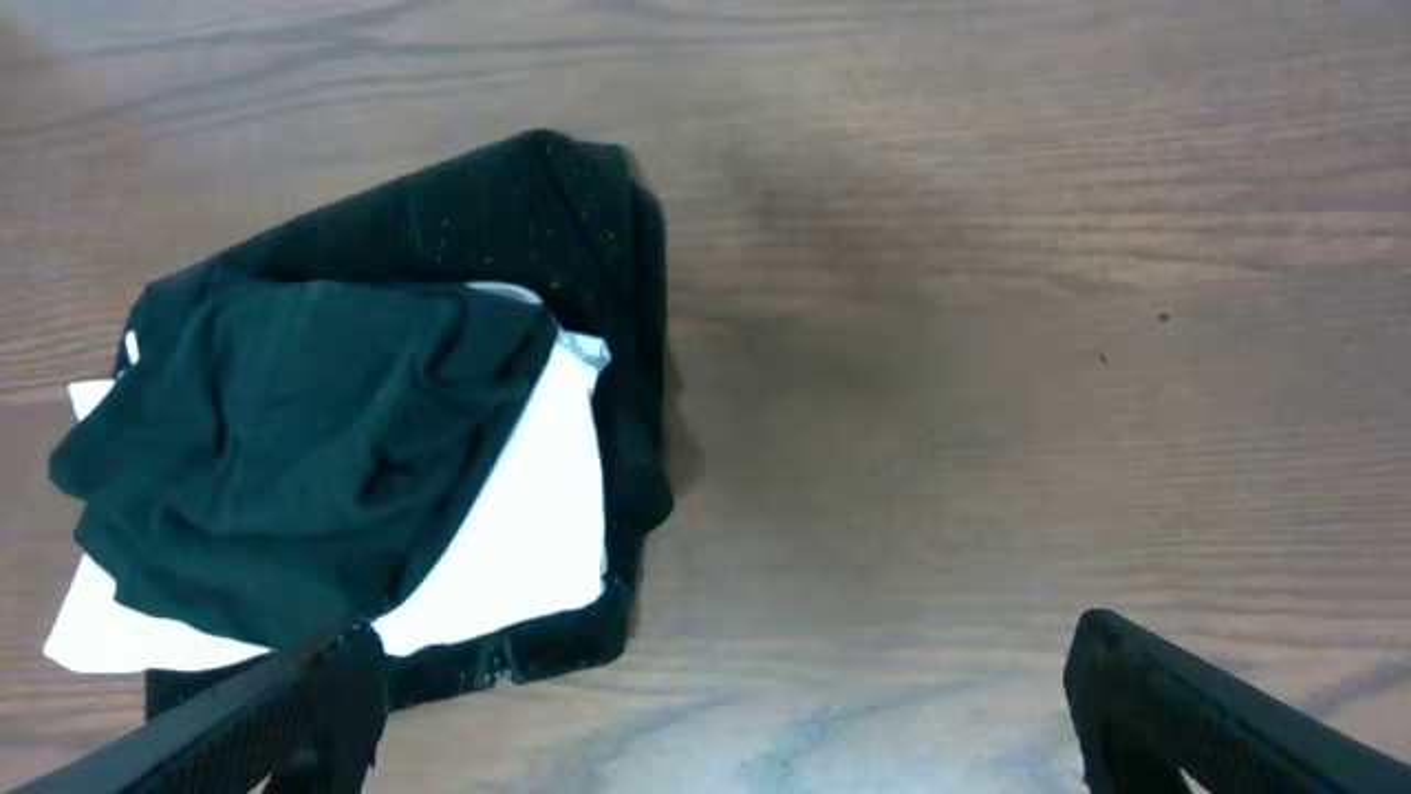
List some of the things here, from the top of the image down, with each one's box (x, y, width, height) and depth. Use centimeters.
1. dark green cloth: [51, 276, 507, 370], 23.8 cm
2. white cloth: [44, 331, 564, 342], 27.3 cm

